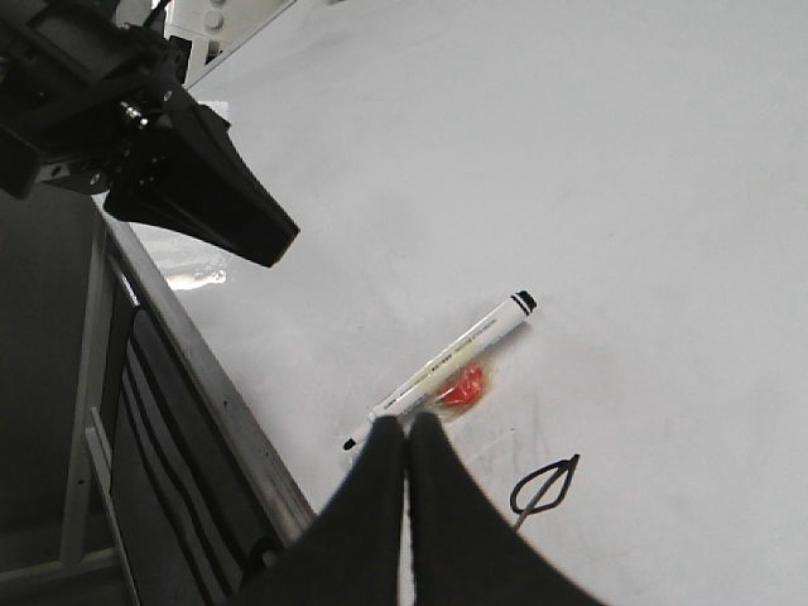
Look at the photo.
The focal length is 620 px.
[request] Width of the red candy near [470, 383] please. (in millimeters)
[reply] 19 mm.
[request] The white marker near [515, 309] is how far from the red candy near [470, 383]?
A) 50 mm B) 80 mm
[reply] A
